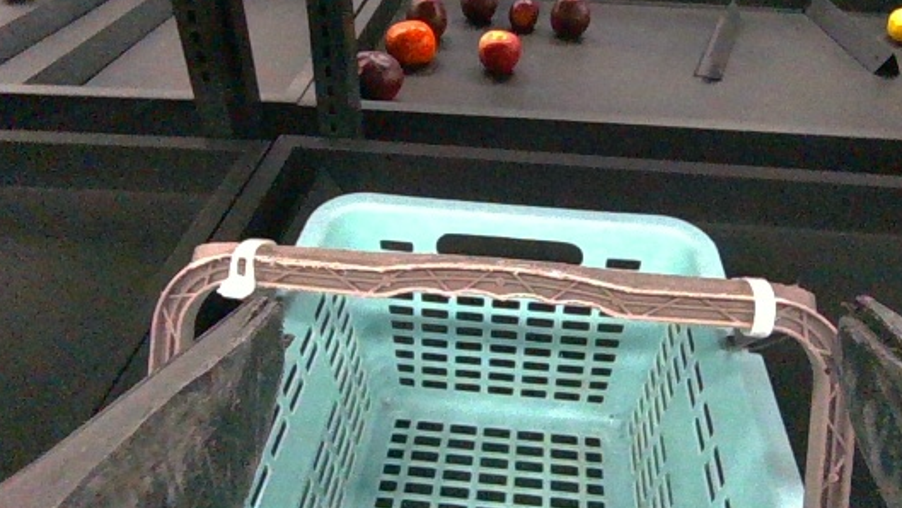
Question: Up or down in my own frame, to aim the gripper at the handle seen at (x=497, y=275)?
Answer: down

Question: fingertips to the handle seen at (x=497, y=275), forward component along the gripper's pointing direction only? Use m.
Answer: about 0.136 m

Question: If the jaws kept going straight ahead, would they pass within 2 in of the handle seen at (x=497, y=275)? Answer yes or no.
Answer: no

